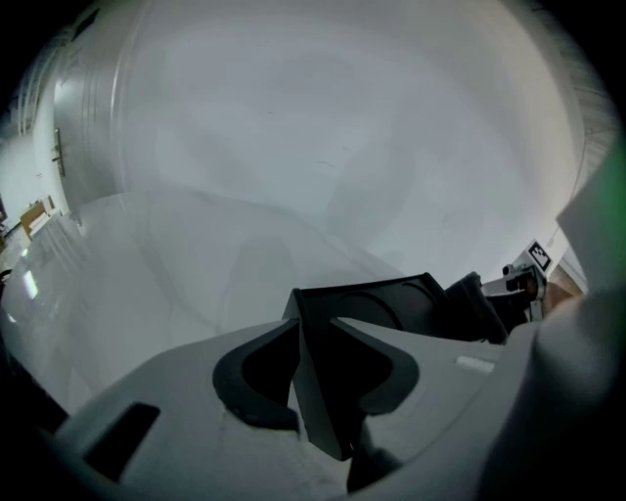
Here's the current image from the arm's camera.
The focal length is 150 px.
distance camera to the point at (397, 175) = 36.9 centimeters
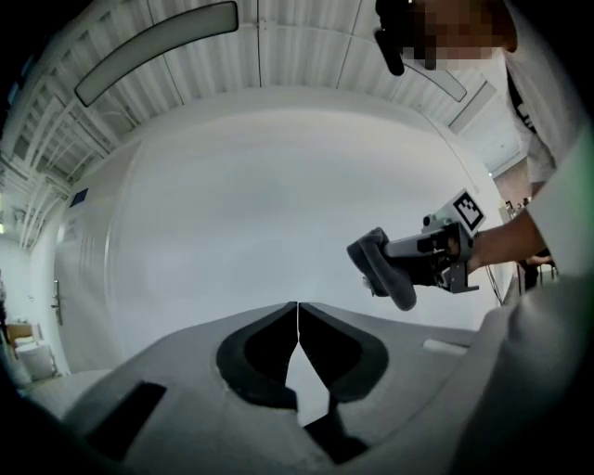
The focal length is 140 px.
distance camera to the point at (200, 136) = 63.5 centimeters
